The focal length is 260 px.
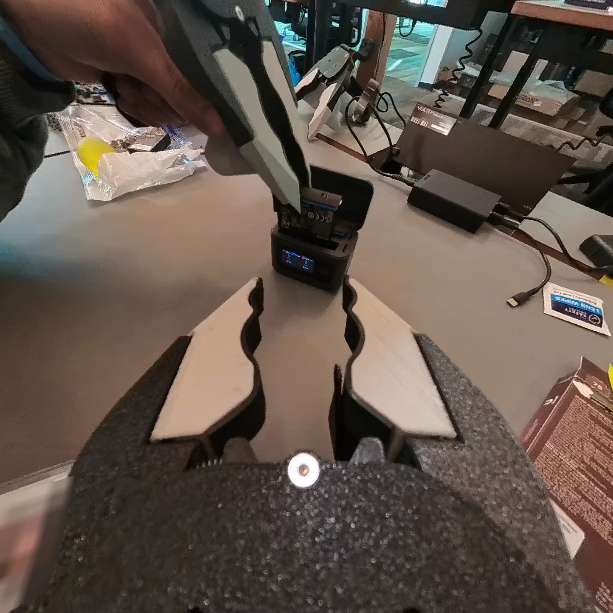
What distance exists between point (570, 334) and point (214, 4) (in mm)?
373

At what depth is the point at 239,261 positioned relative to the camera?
27.8 centimetres

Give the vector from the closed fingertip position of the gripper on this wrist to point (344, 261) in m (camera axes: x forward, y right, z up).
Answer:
(0.072, 0.034, 0.025)

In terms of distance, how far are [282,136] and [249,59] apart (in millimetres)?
45

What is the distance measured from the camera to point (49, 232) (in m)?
0.281

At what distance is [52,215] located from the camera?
0.296 meters

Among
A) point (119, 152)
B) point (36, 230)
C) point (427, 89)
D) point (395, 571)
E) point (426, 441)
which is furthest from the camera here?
point (427, 89)

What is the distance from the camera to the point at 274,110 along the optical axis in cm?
18.0

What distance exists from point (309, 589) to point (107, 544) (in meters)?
0.033

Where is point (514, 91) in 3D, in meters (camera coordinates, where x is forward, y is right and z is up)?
(1.354, 1.095, 1.130)

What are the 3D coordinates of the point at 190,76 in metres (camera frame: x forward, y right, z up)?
(0.131, -0.059, 0.117)

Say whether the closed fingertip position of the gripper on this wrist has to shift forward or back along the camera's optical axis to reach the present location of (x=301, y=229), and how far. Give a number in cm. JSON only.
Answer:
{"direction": "forward", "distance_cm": 7.2}

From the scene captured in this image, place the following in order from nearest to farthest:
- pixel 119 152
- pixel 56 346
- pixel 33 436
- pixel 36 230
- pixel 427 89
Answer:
pixel 33 436 → pixel 56 346 → pixel 36 230 → pixel 119 152 → pixel 427 89

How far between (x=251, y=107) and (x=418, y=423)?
0.598 ft

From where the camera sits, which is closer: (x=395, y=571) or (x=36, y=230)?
(x=395, y=571)

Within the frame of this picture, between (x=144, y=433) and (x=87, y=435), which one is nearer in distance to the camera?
(x=144, y=433)

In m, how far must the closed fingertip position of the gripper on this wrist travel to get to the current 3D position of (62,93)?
0.215

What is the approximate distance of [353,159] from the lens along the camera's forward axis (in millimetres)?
438

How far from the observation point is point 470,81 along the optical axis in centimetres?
295.4

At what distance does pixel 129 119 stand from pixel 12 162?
0.086m

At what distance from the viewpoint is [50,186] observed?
32.9 centimetres

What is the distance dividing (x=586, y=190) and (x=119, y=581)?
8.723ft

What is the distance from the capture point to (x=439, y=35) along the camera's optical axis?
276.4cm

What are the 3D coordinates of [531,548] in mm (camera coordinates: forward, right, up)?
(45, 39, -42)

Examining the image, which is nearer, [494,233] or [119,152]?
[494,233]

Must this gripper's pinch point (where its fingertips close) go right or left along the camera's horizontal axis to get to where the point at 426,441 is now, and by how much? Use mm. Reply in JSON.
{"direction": "right", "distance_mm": 29}

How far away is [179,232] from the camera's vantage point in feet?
0.973
